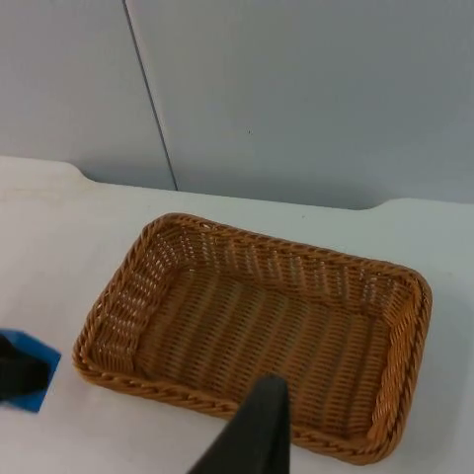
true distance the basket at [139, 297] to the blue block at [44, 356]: 0.144 m
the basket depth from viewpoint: 0.603 m
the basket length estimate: 0.303 m
